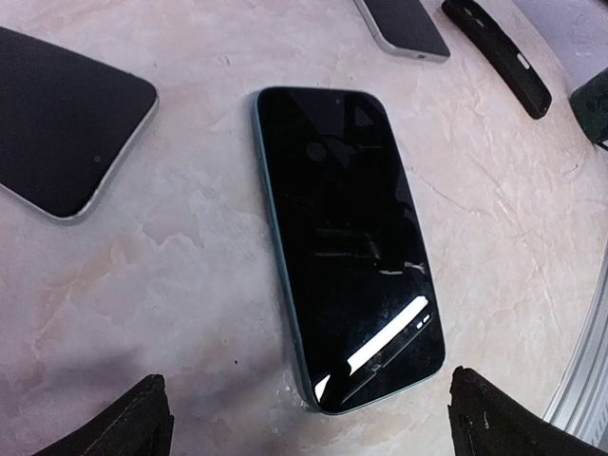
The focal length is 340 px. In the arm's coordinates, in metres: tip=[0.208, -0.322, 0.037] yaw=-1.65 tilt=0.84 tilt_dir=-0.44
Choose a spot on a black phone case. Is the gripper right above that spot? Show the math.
Black phone case: pixel (535, 97)
Going straight down, the gripper lands at: (280, 382)
Error right in the picture ≈ 0.261 m
Error up in the picture ≈ 0.223 m
Picture right, in the arm's axes = (cos(yaw), sin(yaw)) = (cos(-1.65), sin(-1.65)) = (-0.079, -0.997)
Picture up, in the arm's axes = (-sin(yaw), cos(yaw)) = (0.997, -0.079)
Move = error right × picture right + error up × picture up = 0.261 × (-0.079, -0.997) + 0.223 × (0.997, -0.079) = (0.202, -0.278) m
Goal = tip + move = (0.208, -0.322) + (0.202, -0.278) = (0.410, -0.600) m
Length of the move = √(0.202² + (-0.278)²) = 0.344 m
Lined up (within 0.02 m)? 0.344 ≥ 0.02, so no
